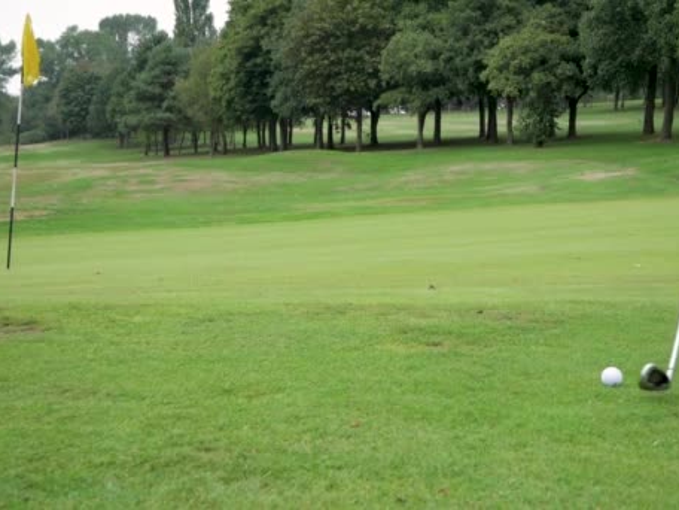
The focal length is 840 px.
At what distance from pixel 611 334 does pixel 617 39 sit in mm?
50482

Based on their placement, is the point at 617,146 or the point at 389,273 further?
the point at 617,146

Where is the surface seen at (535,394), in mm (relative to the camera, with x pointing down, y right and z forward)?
(603, 847, 3617)

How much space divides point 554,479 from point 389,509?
1.90 feet

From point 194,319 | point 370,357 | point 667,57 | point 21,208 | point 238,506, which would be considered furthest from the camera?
point 667,57

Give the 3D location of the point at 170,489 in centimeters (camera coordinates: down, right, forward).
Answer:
(77, -56, 281)

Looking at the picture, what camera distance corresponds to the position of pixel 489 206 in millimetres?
28825

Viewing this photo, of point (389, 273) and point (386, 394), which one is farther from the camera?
point (389, 273)

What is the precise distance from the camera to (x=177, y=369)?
426 cm

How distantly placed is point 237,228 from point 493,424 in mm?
21456

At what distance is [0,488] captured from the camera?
113 inches

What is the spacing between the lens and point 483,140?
235 feet

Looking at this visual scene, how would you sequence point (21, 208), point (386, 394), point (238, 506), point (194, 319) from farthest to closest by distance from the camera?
1. point (21, 208)
2. point (194, 319)
3. point (386, 394)
4. point (238, 506)

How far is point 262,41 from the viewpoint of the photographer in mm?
80356

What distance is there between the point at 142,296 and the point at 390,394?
499 centimetres

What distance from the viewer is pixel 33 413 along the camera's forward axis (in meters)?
3.57

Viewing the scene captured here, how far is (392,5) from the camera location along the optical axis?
7449 cm

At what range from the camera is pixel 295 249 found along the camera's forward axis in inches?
622

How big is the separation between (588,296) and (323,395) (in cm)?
421

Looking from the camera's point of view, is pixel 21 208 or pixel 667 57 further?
pixel 667 57

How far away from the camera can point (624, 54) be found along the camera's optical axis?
51.2 meters

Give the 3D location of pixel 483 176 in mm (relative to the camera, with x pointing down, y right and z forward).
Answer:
(-3976, 7308, 42615)

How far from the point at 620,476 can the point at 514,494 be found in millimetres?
399
